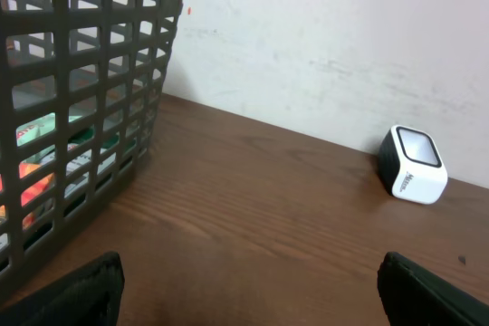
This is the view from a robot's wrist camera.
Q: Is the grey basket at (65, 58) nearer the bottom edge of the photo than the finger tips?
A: No.
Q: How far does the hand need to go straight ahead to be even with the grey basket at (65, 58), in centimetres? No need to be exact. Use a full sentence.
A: Projected onto the approach axis, the distance from the fingertips to the grey basket at (65, 58) comes to 10 centimetres.
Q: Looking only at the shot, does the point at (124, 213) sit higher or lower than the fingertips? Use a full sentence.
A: In the shot, the point at (124, 213) appears higher than the fingertips.
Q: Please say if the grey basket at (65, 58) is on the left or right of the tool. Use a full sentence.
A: From the hand's current position, the grey basket at (65, 58) is to the left.
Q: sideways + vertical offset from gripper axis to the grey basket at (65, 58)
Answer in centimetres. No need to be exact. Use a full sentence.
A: The sideways and vertical offset from the gripper's axis to the grey basket at (65, 58) is 10 centimetres left and 5 centimetres up.
